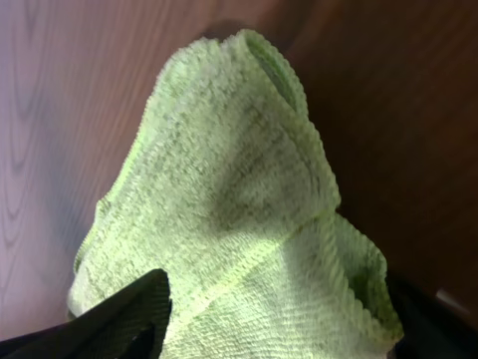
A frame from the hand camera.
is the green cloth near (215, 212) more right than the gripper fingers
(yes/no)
No.
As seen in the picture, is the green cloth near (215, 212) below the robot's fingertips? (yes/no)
No.
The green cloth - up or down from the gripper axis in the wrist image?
Up.
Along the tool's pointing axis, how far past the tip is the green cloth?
2.7 cm.
